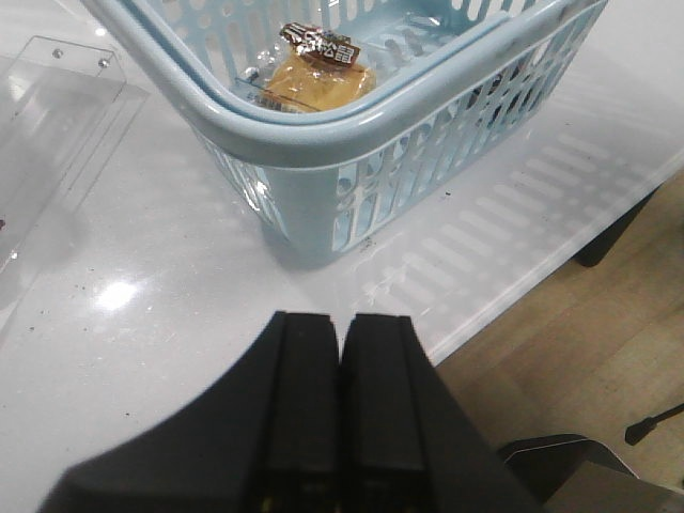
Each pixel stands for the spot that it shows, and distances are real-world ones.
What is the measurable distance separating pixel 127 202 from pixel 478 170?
277mm

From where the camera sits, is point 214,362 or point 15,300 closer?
point 214,362

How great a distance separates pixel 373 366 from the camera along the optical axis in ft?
0.308

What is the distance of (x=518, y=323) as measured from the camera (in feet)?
3.872

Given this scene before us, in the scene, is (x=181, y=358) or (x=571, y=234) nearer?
(x=181, y=358)

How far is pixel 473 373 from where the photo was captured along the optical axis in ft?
3.700

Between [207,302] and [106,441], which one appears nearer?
[106,441]

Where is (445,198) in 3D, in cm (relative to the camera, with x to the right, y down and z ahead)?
(7.9, -2.7, 40.7)

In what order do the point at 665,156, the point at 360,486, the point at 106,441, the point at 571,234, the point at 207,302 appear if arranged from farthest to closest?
1. the point at 665,156
2. the point at 571,234
3. the point at 207,302
4. the point at 106,441
5. the point at 360,486

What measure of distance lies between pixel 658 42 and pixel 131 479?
57.0cm

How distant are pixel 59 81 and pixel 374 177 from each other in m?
0.341

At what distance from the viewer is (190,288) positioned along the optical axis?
0.374 meters

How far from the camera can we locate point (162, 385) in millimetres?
340

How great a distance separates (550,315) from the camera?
118.8 centimetres

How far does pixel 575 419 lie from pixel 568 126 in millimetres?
844

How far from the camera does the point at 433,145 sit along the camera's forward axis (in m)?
0.322

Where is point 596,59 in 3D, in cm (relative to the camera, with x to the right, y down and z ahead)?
(23.0, -15.7, 47.9)

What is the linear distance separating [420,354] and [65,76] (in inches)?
19.28

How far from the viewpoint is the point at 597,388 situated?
1110mm

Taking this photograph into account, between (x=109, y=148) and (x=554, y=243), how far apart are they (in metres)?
0.361

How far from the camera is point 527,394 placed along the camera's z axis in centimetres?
110.5

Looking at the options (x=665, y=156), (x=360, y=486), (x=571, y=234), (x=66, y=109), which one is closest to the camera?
(x=360, y=486)

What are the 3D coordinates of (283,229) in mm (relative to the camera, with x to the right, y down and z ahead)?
(-39, -2, 345)
